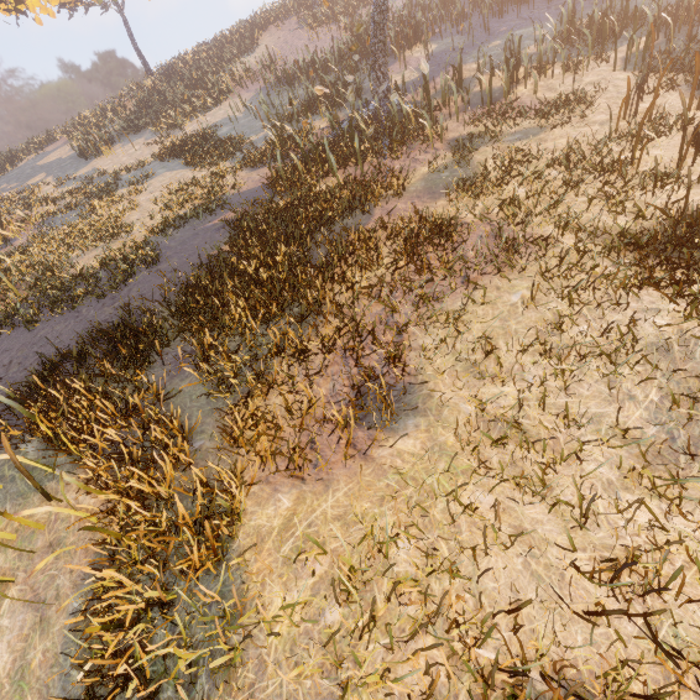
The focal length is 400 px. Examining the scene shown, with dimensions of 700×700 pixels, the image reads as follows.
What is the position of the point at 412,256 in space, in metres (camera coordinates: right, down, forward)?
(1.11, -1.65, 7.07)

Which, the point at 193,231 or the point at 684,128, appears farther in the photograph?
the point at 193,231

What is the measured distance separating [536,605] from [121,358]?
21.9 feet

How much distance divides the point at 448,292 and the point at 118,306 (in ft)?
23.8

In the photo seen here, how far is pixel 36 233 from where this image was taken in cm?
1600

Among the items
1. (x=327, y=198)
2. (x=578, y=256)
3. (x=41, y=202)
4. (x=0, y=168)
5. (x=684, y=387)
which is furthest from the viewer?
(x=0, y=168)

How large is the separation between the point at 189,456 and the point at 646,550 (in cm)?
495

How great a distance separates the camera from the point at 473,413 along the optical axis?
4.76 metres

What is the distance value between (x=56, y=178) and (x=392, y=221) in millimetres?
22517

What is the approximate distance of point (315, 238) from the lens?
8.84 meters

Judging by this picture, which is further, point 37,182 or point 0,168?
point 0,168

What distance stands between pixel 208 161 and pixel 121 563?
50.0ft

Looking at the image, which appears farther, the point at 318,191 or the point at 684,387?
the point at 318,191

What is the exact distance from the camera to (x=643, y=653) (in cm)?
262

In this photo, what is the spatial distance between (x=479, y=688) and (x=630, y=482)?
2389 mm

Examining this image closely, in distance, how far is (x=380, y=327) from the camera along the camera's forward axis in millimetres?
6139

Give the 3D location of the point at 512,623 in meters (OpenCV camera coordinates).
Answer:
(1.26, 2.12, 2.98)

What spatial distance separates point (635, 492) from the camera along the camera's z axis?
145 inches

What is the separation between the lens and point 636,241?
576 cm

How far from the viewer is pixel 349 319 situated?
241 inches

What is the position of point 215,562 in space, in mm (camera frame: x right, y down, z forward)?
(-1307, 2072, 3807)

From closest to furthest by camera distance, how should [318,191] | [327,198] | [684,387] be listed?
[684,387] → [327,198] → [318,191]

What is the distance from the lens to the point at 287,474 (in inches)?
182
